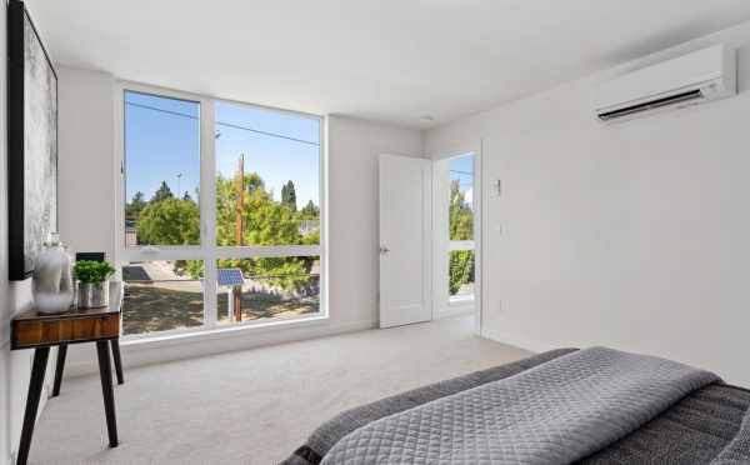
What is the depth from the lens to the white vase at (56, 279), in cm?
200.2
